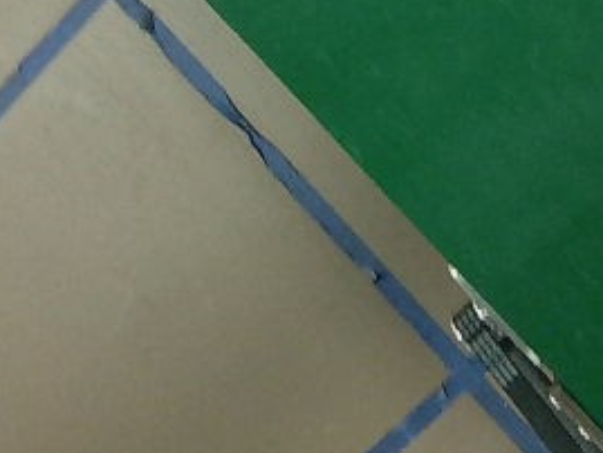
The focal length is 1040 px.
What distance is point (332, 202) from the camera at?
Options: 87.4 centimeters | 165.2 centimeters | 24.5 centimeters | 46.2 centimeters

46.2 centimeters

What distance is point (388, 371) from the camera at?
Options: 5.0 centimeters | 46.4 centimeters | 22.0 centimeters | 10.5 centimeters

46.4 centimeters

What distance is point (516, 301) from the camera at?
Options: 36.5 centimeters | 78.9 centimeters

36.5 centimeters

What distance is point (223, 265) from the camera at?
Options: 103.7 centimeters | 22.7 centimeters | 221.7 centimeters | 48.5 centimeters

48.5 centimeters

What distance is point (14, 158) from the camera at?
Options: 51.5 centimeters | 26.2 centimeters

51.5 centimeters

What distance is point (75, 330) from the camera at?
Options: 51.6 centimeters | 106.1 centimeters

51.6 centimeters

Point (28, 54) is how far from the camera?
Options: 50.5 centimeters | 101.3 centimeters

50.5 centimeters

